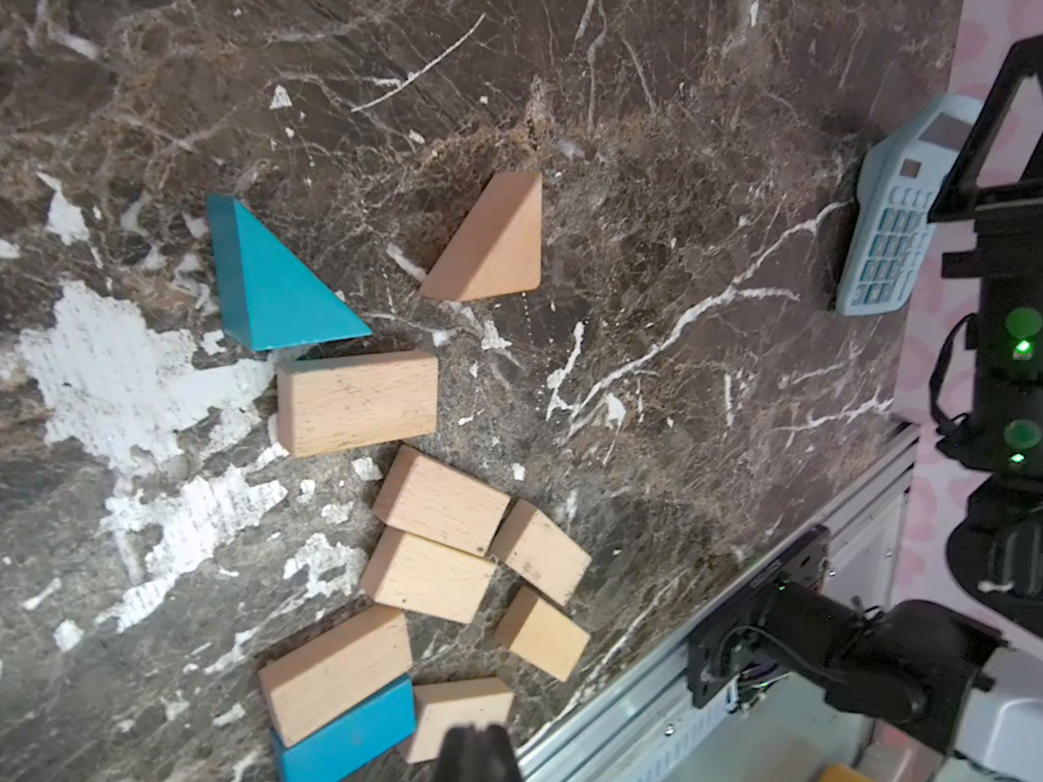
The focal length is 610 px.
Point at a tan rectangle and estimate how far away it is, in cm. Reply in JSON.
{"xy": [320, 681], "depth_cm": 24.2}
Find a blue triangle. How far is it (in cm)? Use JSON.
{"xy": [277, 303], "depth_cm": 18.0}
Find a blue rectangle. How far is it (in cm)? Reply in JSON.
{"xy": [374, 727], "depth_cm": 26.7}
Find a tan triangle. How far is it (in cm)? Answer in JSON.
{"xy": [490, 262], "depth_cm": 22.3}
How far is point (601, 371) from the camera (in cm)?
32.3
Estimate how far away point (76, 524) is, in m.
0.189
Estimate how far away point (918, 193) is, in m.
0.453
